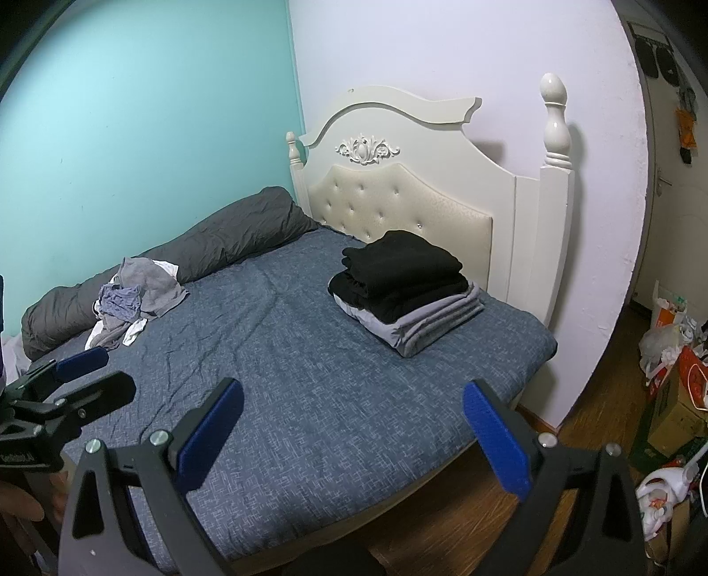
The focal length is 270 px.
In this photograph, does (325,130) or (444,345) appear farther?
(325,130)

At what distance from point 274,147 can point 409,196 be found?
101.6cm

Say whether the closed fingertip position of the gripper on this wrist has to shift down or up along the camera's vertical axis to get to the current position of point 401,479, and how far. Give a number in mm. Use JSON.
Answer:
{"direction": "down", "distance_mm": 233}

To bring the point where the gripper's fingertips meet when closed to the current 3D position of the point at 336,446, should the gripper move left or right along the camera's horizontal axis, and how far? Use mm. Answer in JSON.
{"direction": "left", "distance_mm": 30}

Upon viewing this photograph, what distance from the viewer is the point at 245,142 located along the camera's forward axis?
48.76 inches

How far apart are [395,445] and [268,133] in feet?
5.25

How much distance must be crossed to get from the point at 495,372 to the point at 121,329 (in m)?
1.28

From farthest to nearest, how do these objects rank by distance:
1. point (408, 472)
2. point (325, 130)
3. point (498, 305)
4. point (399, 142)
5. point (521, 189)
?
1. point (325, 130)
2. point (399, 142)
3. point (498, 305)
4. point (521, 189)
5. point (408, 472)

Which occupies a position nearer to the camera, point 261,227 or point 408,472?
point 408,472

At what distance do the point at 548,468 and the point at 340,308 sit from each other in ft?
2.40

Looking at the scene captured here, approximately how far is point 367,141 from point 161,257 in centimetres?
106.6

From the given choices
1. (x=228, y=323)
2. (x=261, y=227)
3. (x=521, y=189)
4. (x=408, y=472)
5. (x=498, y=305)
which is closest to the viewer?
(x=408, y=472)

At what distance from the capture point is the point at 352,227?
3.776 ft

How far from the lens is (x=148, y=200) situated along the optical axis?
1.08 metres

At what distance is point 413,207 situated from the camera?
2.611 feet

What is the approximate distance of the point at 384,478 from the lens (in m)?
0.36

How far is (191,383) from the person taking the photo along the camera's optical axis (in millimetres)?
601

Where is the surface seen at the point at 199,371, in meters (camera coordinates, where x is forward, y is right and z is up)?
(0.639, -0.415, -0.173)

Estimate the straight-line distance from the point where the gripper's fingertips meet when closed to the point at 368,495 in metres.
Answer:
0.33

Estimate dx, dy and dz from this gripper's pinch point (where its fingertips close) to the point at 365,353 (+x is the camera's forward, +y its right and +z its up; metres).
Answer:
(0.471, 0.026, -0.066)

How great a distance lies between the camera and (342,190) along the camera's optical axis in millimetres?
1099

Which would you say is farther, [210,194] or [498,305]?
[210,194]

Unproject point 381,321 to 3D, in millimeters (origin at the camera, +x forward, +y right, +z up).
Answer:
(564, 57, -30)

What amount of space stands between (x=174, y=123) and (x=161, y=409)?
4.574 feet

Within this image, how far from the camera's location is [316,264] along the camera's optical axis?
1.07 meters

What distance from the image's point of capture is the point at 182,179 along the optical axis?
114.0 cm

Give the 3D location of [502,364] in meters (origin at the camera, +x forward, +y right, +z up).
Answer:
(0.479, 0.299, -0.116)
